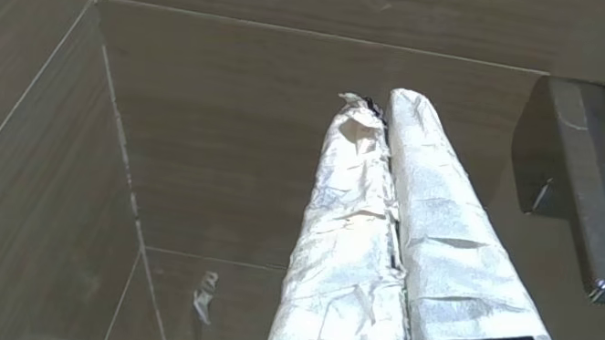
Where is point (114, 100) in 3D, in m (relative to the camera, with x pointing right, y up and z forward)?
(-0.146, 0.055, 0.461)

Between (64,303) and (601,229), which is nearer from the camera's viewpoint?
(601,229)

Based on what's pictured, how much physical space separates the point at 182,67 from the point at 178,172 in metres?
0.11

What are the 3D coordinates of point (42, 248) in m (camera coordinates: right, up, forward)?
(-0.176, -0.052, 0.407)

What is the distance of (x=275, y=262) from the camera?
61.0cm

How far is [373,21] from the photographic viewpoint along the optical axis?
0.39 m

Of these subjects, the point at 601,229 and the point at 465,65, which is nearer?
the point at 601,229

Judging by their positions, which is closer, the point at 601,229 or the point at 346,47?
the point at 601,229

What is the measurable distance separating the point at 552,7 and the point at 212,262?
1.310 feet

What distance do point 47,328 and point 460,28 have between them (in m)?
0.36

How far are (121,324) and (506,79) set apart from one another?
0.44 meters

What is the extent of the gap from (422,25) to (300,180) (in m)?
0.18

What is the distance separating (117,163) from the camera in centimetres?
50.2

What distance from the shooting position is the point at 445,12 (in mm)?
384

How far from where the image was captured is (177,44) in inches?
16.55

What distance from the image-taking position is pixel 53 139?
39.2 cm

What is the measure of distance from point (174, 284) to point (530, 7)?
1.513 feet

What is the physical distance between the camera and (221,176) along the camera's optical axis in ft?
1.69

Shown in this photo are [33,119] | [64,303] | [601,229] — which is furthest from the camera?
[64,303]

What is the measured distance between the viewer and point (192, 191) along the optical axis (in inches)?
20.90

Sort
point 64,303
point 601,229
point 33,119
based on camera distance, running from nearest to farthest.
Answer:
point 601,229, point 33,119, point 64,303

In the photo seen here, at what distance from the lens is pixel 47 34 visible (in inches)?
14.12

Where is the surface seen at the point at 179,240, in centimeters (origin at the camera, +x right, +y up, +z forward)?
(-12.0, -6.8, 58.6)
